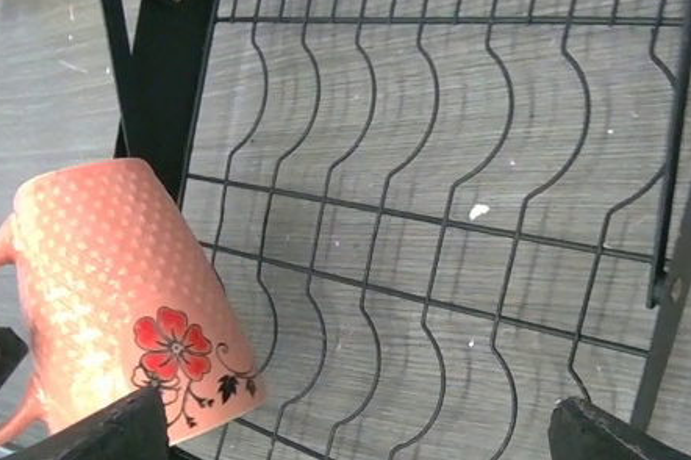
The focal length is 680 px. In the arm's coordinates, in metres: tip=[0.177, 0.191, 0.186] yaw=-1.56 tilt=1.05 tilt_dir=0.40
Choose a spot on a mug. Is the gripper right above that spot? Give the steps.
Mug: at (122, 298)
Where the gripper would land: (569, 389)
Error right in the picture ≈ -0.114 m
Error up in the picture ≈ 0.033 m
Picture right, in the arm's axes = (cos(yaw), sin(yaw)) = (cos(-1.56), sin(-1.56)) = (0.011, -1.000)
Picture up, in the arm's axes = (-sin(yaw), cos(yaw)) = (1.000, 0.011)
Move = error right × picture right + error up × picture up = -0.114 × (0.011, -1.000) + 0.033 × (1.000, 0.011) = (0.032, 0.114) m
Target = tip + move = (0.177, 0.191) + (0.032, 0.114) = (0.209, 0.305) m
Distance to move = √(0.032² + 0.114²) = 0.118 m
Lined up (within 0.02 m)? 0.118 ≥ 0.02, so no
